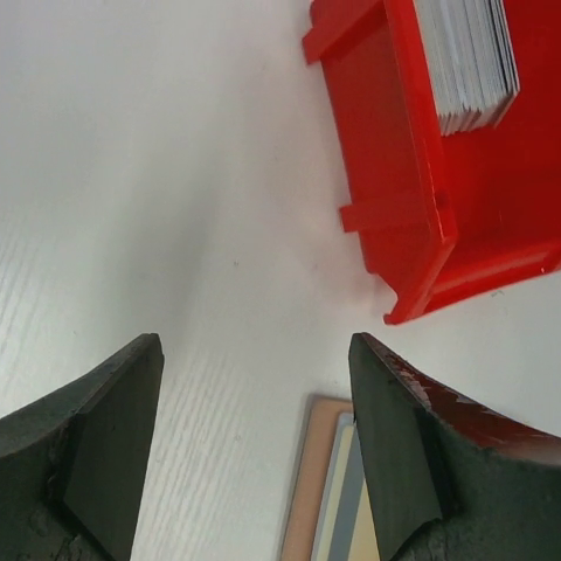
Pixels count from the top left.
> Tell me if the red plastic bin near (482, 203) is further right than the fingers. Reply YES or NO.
YES.
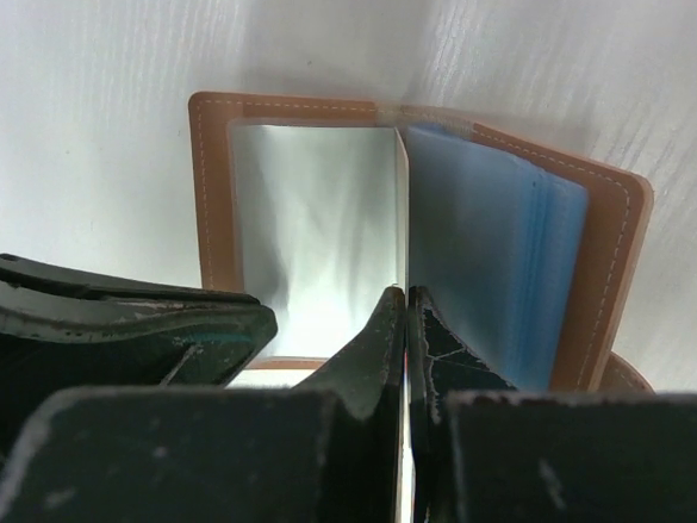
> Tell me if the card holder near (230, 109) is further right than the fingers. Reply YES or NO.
NO.
